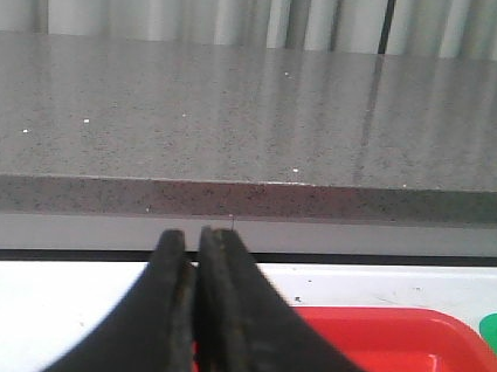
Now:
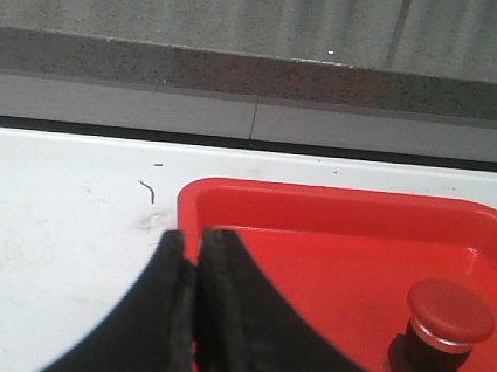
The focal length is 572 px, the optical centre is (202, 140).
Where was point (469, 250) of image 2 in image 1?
[429, 356]
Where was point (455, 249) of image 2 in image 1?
[418, 357]
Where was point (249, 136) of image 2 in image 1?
hidden
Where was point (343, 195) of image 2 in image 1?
[312, 314]
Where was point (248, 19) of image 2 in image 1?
[221, 137]
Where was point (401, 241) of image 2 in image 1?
[369, 352]
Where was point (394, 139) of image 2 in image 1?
[361, 244]
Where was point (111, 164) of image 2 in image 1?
[102, 292]
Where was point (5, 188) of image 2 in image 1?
[5, 329]
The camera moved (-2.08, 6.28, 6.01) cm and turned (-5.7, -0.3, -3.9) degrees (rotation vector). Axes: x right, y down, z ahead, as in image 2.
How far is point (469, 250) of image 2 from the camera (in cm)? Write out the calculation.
Match in image 1: (429, 356)
Lens distortion: small
Corrected for the turn = (429, 356) rotated by (5.7, 0.3, 3.9) degrees = (412, 308)
Parallax in y = 308 - 250 = 58 px
Pixels from centre = 308 - 140 = 168 px
Depth = (focal length × move down - pixels from centre × move ahead) / parallax = (572 × 6.28 - 168 × 6.01) / 58 = (3592.16 - 1009.68) / 58 = 2582.48 / 58 = 44.5 cm
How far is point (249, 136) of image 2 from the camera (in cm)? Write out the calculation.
Match in image 1: hidden, so can't triangulate
Depth by eye ≈ 56.7 cm
